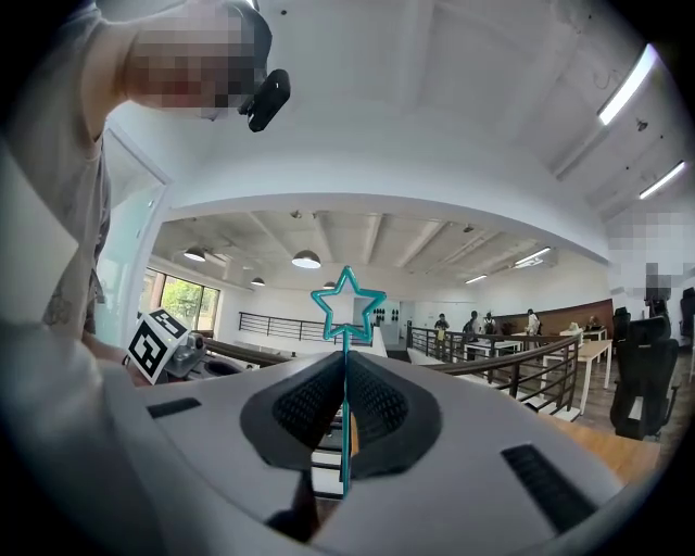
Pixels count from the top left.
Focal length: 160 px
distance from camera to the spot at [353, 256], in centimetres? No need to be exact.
Maybe 523 centimetres.
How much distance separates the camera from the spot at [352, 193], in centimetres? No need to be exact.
It's roughly 104 centimetres from the lens.
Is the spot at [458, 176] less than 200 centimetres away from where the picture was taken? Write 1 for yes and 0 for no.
1
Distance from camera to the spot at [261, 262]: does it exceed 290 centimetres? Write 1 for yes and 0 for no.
1
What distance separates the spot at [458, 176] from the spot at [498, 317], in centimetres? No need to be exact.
Best guess: 511 centimetres.
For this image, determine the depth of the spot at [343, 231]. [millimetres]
The camera is 4050 millimetres from the spot at [343, 231].
